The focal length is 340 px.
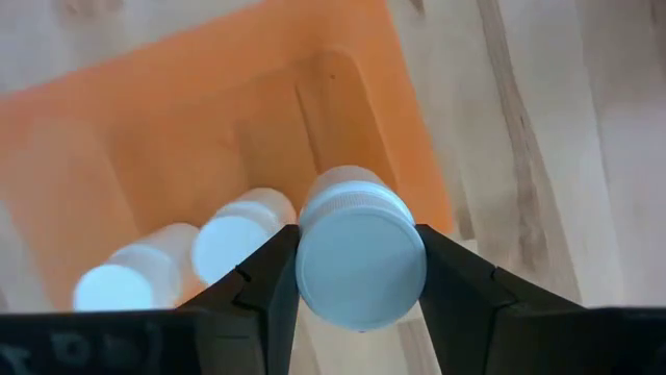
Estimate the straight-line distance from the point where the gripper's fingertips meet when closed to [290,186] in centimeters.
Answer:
11.4

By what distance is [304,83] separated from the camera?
20.8 cm

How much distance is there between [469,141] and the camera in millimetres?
221

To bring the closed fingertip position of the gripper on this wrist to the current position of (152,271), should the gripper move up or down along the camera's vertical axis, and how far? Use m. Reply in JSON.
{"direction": "down", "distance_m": 0.021}

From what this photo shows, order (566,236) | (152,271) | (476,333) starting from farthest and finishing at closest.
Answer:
1. (566,236)
2. (152,271)
3. (476,333)

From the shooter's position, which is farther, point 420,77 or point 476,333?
point 420,77

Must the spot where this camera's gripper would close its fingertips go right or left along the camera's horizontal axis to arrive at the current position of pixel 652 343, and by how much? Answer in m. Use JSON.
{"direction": "right", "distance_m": 0.023}

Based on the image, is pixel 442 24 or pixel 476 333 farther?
pixel 442 24

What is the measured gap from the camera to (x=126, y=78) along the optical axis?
214 millimetres

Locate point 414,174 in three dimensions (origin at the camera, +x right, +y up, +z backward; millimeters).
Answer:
(54, 8, -218)

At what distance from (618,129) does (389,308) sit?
221mm

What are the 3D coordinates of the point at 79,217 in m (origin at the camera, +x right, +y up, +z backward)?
(-0.169, -0.021, -0.226)

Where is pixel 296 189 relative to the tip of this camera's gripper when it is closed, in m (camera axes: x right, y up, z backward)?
(-0.032, 0.017, -0.106)

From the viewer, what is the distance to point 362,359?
0.756 feet

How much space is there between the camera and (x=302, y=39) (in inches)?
8.07

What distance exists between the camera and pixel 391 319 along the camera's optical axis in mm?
98

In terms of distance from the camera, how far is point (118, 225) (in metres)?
0.221

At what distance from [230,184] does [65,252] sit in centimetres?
12.8

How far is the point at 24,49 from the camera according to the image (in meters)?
0.213

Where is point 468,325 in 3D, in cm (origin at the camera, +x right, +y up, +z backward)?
(2.8, -2.8, -6.8)

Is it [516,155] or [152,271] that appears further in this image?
[516,155]

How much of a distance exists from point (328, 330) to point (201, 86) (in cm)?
18.0

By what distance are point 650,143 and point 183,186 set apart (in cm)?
30.5

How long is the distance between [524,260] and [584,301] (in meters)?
0.051

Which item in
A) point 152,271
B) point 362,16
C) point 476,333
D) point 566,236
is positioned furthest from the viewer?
point 566,236

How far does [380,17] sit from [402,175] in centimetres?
9.7

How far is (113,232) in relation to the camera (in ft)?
0.728
